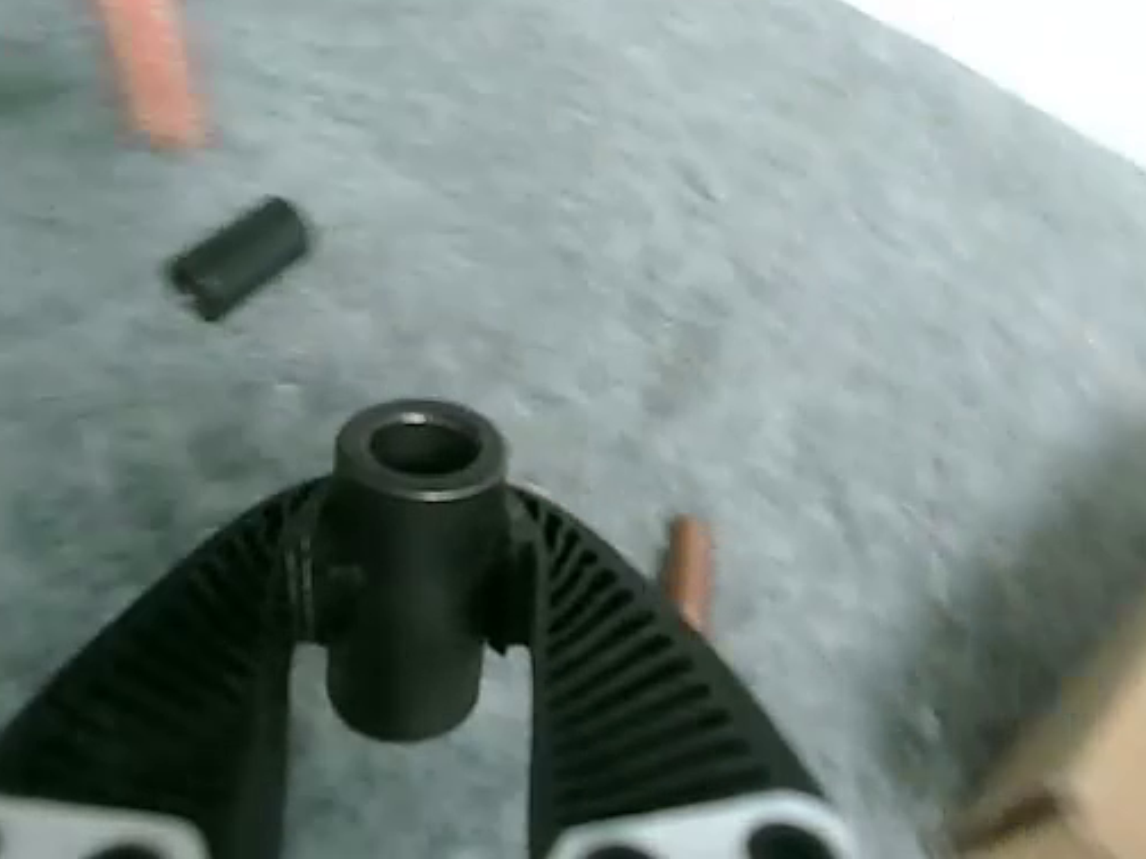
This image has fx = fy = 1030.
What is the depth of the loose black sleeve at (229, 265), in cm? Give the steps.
True span ≈ 3.4 cm
Endpoints: (188, 295), (301, 214)
Span in pixels = √((301 − 188)² + (295 − 214)²) = 139 px
Depth = focal length × true span / span in pixels = 1030 × 3.4 / 139 = 25.2 cm
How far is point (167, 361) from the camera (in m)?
0.229
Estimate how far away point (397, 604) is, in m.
0.114
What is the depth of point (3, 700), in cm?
17.5
